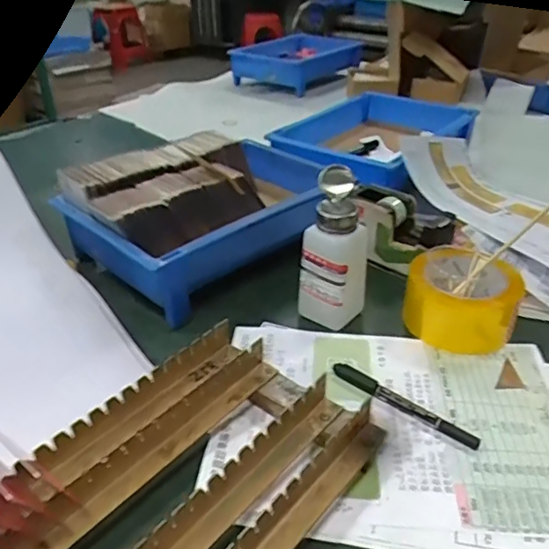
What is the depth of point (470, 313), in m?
0.532
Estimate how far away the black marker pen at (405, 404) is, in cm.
47.7
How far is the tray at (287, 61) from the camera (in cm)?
134.1
